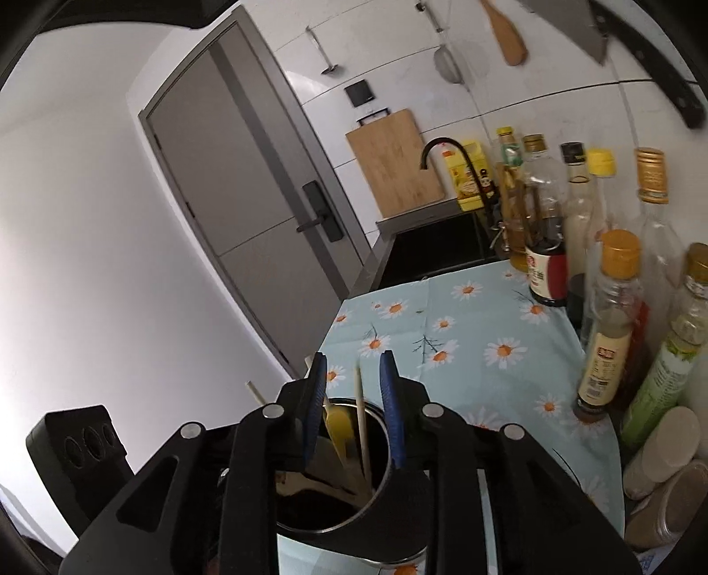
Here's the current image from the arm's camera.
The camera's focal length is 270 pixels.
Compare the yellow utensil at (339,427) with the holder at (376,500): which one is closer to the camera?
The holder
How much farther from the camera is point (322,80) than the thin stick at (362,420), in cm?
Approximately 62.1 centimeters
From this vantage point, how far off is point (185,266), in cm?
Approximately 135.2 centimeters
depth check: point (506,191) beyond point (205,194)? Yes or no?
No
